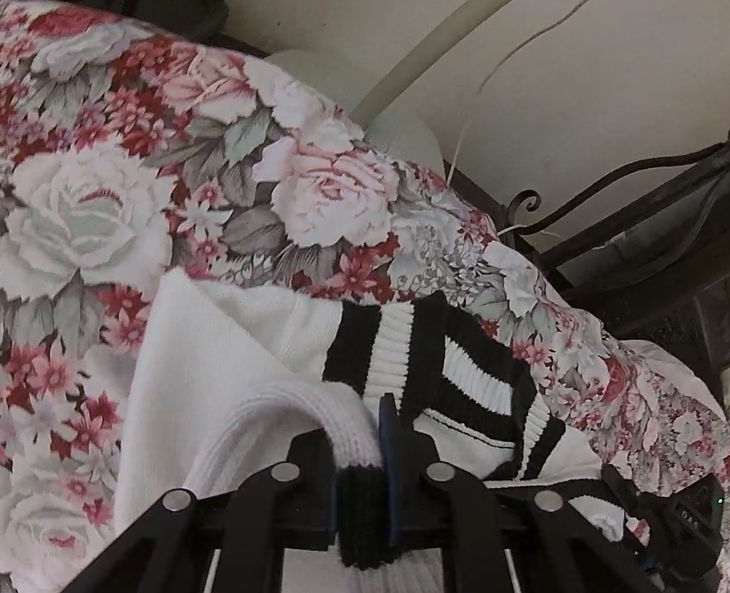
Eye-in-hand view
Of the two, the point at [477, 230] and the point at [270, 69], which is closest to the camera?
the point at [270, 69]
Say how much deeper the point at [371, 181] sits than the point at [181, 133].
7.5 cm
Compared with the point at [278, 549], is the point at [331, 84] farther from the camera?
yes
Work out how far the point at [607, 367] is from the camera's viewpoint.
31.2 cm
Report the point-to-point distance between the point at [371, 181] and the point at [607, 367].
31.3 cm
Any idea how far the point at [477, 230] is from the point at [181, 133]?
23.4 cm
